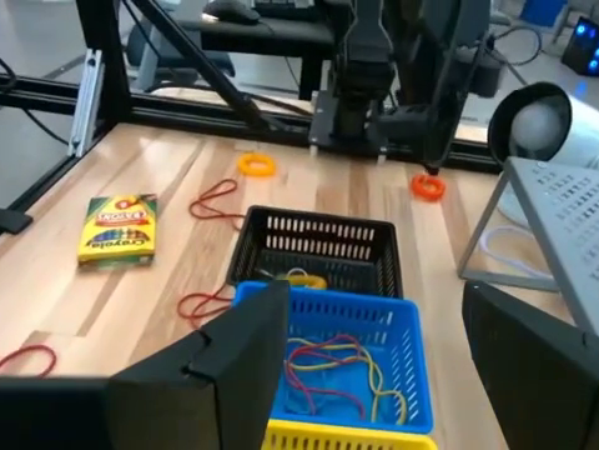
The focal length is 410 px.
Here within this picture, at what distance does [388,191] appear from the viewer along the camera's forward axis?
572 millimetres

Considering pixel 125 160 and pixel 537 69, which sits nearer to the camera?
pixel 125 160

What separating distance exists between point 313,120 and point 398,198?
0.653 ft

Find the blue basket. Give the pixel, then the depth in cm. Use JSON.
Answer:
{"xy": [338, 363], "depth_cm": 34.8}

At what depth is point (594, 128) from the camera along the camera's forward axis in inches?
17.42

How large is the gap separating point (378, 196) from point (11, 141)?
222.0 cm

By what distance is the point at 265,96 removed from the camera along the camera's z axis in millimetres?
758

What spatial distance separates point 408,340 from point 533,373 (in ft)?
0.89

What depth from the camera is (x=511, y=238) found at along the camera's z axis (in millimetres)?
509

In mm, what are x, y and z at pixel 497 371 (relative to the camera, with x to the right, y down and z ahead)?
(42, 31, 82)

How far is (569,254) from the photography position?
0.843ft

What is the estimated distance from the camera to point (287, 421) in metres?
0.26

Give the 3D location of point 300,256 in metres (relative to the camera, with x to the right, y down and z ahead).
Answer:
(0.002, 0.035, 0.450)

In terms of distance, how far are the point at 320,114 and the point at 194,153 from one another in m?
0.21

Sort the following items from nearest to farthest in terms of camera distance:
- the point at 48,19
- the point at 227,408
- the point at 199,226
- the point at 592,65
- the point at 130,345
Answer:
the point at 227,408, the point at 130,345, the point at 199,226, the point at 48,19, the point at 592,65

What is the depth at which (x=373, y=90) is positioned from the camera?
1.889 ft

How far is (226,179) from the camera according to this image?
0.56 m

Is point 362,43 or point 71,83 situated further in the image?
point 71,83
